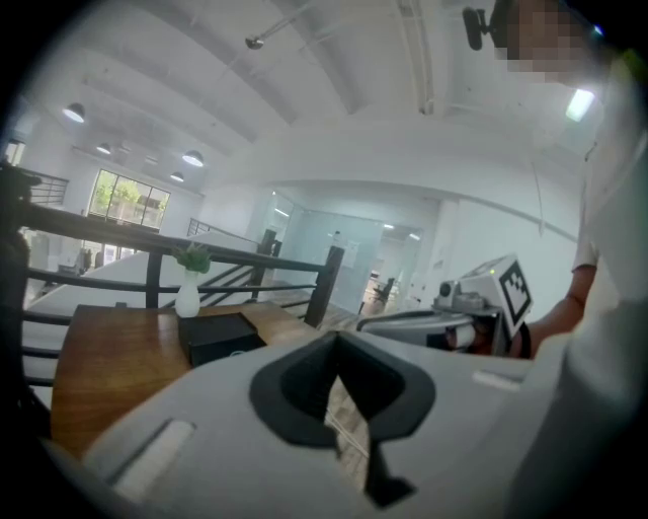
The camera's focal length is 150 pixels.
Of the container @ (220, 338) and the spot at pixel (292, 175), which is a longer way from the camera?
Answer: the spot at pixel (292, 175)
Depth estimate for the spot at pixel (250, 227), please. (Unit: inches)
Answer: around 135.1 inches
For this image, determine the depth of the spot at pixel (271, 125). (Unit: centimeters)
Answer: around 282.5 centimeters
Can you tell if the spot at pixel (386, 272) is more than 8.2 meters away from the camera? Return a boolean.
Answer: false
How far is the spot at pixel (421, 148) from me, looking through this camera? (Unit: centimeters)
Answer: around 154.7 centimeters
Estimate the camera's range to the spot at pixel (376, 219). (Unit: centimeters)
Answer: around 379.7 centimeters
